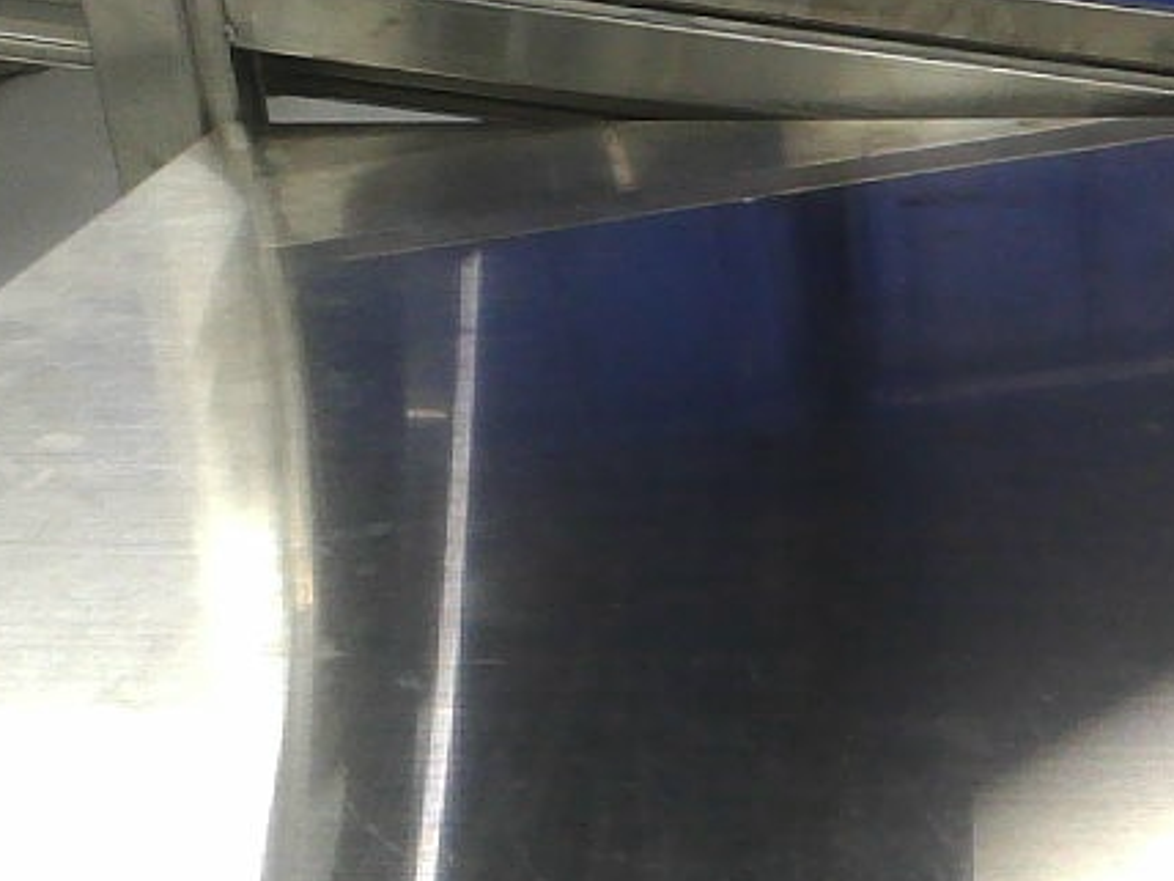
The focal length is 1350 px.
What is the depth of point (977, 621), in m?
0.30
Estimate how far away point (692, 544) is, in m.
0.33
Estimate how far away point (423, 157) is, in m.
0.67
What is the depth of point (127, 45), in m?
0.65
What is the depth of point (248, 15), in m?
0.65
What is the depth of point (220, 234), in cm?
68.4
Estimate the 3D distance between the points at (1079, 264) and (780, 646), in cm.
51.5
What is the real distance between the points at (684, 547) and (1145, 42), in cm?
46.0
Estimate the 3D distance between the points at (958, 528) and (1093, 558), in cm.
3.3
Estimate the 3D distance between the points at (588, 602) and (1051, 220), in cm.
51.4
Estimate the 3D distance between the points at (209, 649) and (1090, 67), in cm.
52.8
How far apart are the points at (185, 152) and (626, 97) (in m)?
0.22
